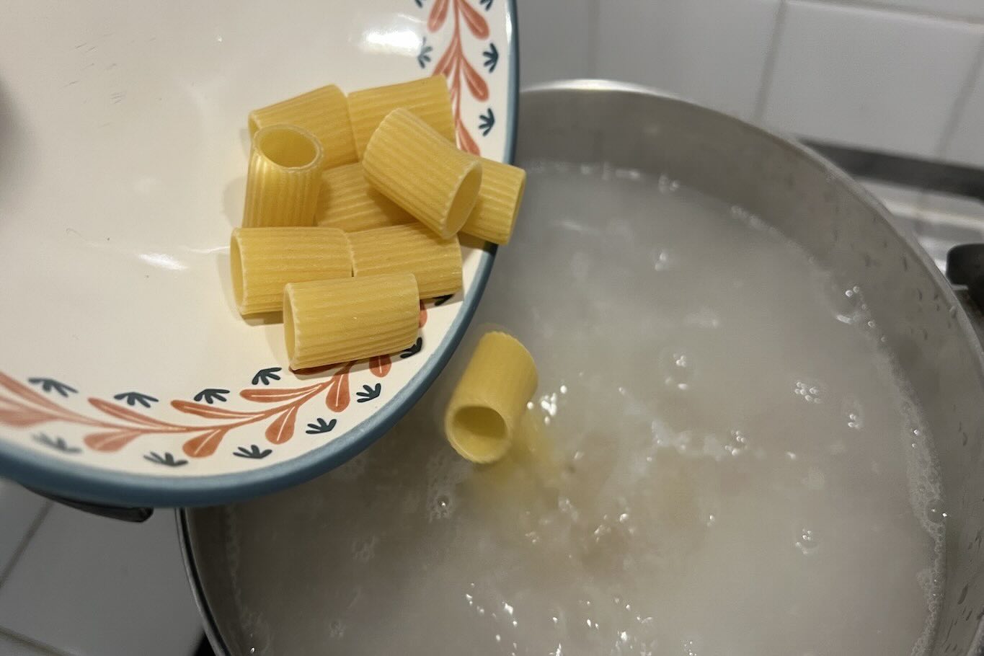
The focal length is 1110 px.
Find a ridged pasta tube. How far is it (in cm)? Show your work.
Pixel: (349, 318)
Endpoints: (285, 331), (419, 305)
Size in the image = sqrt((419 - 285)^2 + (331 - 305)^2) = 136 px
Actual size: about 2.7 cm
Depth = focal length * actual size / size in the image = 1110 * 2.7 / 136 = 22.0 cm
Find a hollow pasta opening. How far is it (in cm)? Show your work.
Pixel: (463, 201)
Endpoints: (447, 237), (479, 166)
Size in the image = sqrt((479 - 447)^2 + (237 - 166)^2) = 78 px
Actual size: about 1.7 cm
Depth = focal length * actual size / size in the image = 1110 * 1.7 / 78 = 24.2 cm
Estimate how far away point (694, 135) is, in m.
0.304
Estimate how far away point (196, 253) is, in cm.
23.3
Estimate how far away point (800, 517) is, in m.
0.260
